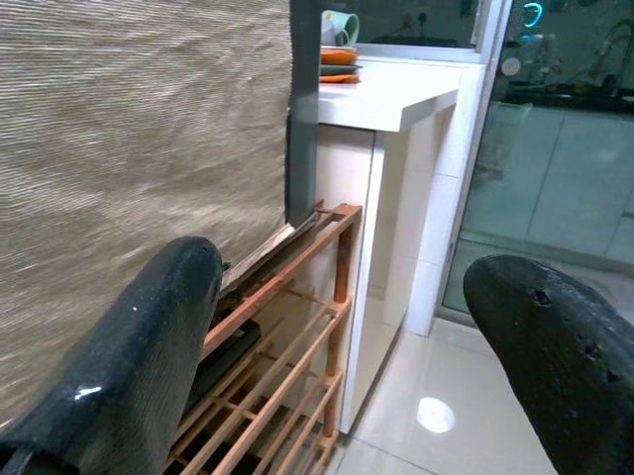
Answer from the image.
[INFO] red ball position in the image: Red ball not found
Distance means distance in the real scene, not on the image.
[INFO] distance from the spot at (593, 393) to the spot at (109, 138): 24.0 cm
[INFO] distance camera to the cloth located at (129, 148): 23.3 cm
